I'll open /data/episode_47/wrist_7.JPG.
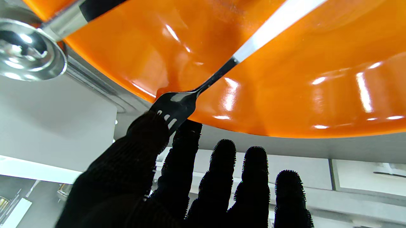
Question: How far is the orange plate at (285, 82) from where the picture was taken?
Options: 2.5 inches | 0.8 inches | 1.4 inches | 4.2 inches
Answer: 4.2 inches

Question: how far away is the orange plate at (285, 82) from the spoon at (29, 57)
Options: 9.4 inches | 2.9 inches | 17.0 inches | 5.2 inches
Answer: 5.2 inches

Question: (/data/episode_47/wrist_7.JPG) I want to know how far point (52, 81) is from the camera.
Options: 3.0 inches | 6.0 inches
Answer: 6.0 inches

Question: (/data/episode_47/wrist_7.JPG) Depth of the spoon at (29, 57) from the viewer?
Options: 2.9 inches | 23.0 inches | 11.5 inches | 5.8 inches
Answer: 2.9 inches

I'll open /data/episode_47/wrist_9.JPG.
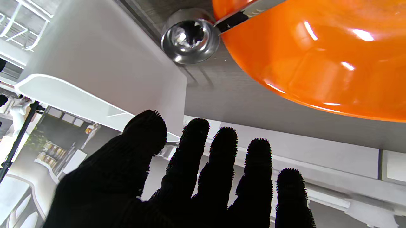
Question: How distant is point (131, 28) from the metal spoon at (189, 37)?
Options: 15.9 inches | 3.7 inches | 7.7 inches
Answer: 3.7 inches

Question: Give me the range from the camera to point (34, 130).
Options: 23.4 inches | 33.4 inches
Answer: 33.4 inches

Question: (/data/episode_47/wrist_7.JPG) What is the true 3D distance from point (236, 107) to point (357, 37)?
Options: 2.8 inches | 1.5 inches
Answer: 2.8 inches

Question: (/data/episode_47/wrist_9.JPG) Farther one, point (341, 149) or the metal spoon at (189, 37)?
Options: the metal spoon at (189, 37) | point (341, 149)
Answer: point (341, 149)

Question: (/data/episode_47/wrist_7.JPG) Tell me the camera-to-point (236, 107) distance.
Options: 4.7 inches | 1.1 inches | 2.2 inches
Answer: 4.7 inches

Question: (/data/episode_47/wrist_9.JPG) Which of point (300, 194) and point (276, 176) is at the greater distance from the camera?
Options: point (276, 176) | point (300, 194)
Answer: point (276, 176)

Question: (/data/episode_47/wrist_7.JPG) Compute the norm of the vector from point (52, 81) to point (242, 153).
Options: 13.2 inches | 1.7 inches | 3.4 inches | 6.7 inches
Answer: 13.2 inches

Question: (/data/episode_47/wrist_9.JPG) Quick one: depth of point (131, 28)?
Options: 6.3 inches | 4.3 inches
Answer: 6.3 inches

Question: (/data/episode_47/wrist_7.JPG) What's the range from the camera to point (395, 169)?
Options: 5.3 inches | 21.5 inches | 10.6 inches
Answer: 10.6 inches

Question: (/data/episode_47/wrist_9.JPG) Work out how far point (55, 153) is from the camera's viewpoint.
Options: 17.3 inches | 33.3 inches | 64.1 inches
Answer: 33.3 inches

